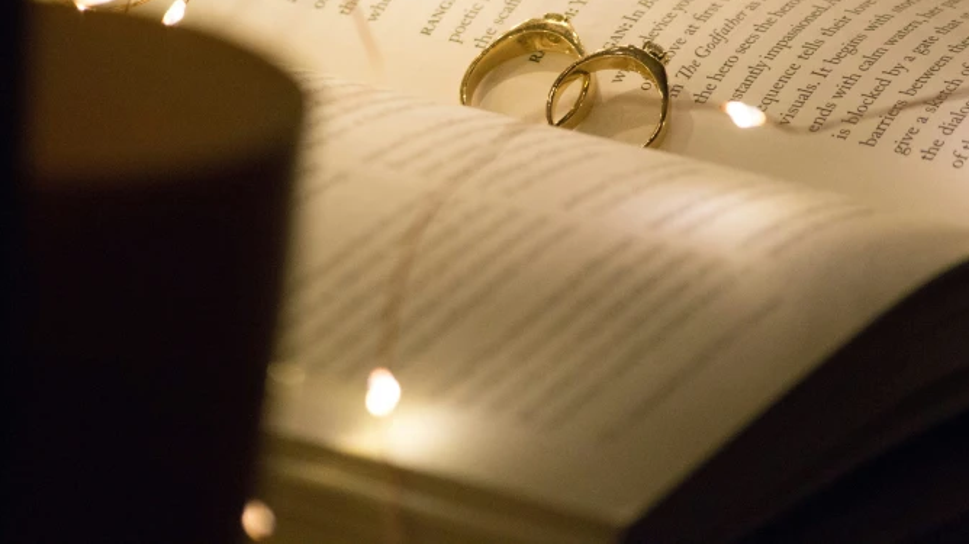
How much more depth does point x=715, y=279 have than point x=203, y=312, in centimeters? 5.4
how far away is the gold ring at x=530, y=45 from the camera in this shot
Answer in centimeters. 33.2
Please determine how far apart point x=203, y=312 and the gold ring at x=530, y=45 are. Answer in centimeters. 14.1
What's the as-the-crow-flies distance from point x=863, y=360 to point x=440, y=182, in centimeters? 6.2
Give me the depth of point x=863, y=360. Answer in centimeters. 24.9
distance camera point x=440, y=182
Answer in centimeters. 26.7
